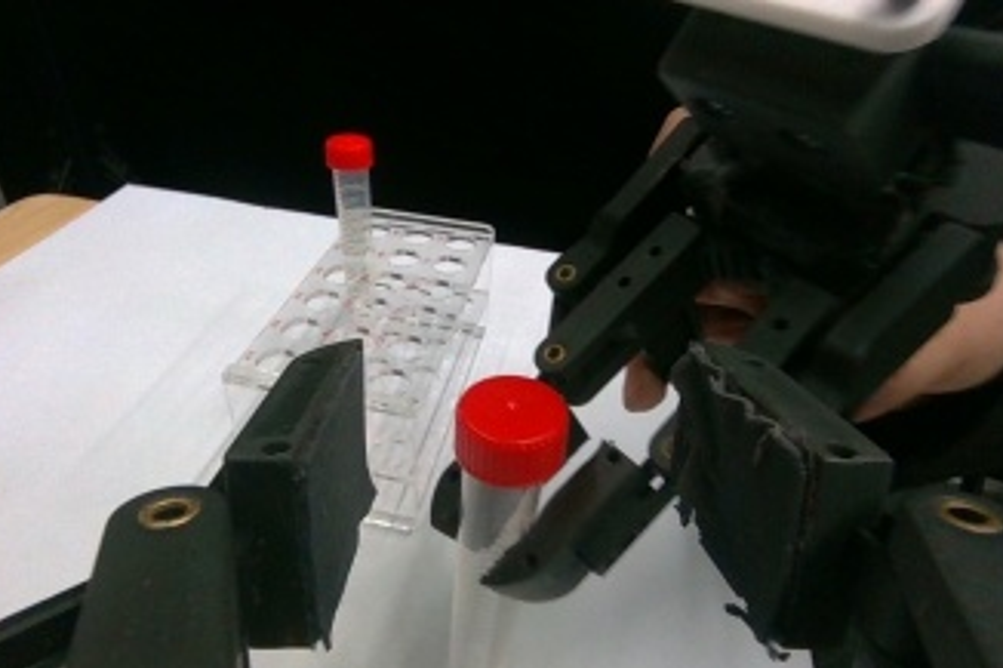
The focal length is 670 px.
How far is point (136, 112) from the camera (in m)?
1.201
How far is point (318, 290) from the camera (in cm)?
31.5
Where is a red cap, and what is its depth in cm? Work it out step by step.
Pixel: (512, 414)
Endpoints: (456, 432), (567, 432)
Span in pixels = 567 - 456 = 111 px
Actual span ≈ 2.0 cm
Depth = focal length × actual span / span in pixels = 670 × 2.0 / 111 = 12.1 cm
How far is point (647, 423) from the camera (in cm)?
35.5
